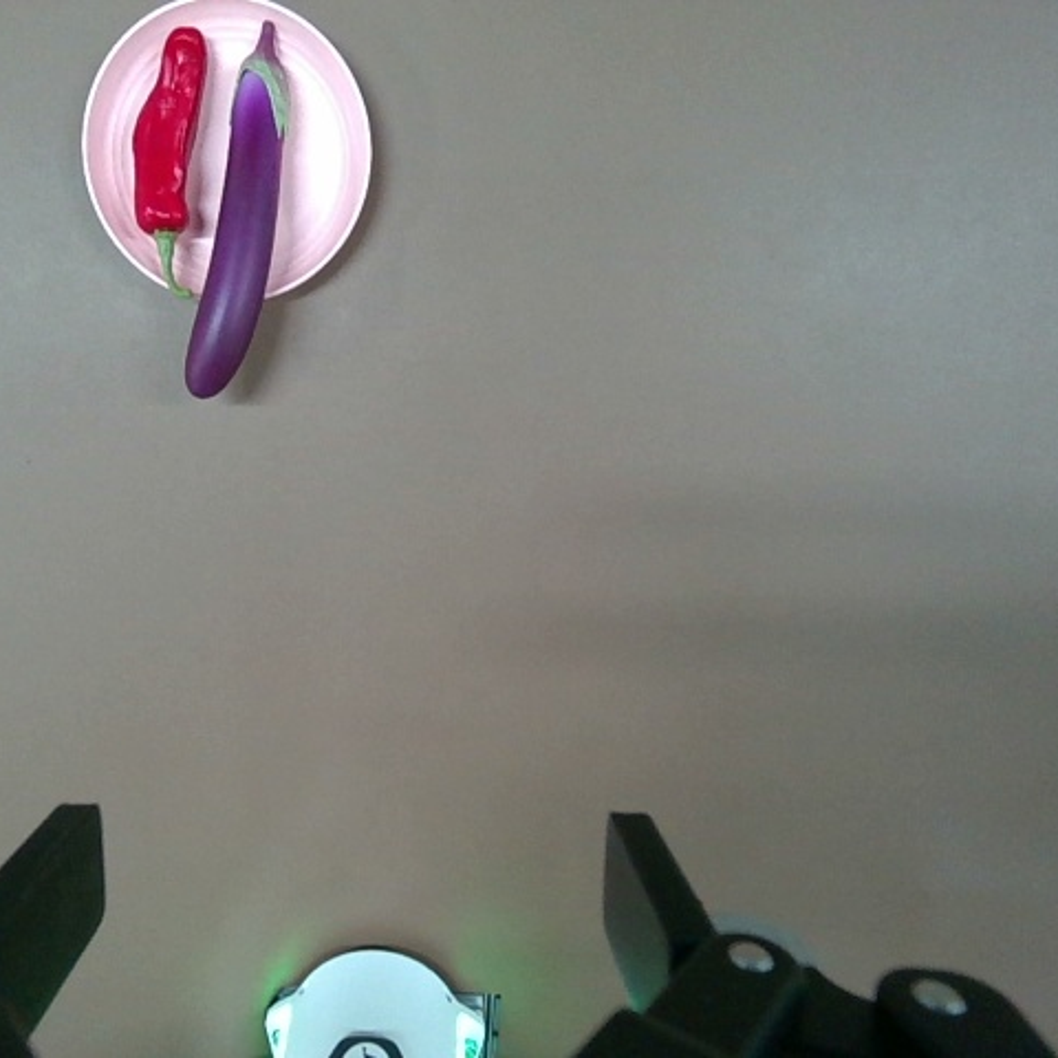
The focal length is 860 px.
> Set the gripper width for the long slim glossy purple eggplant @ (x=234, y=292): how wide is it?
1.5 inches
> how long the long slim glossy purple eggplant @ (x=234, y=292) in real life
9.2 inches
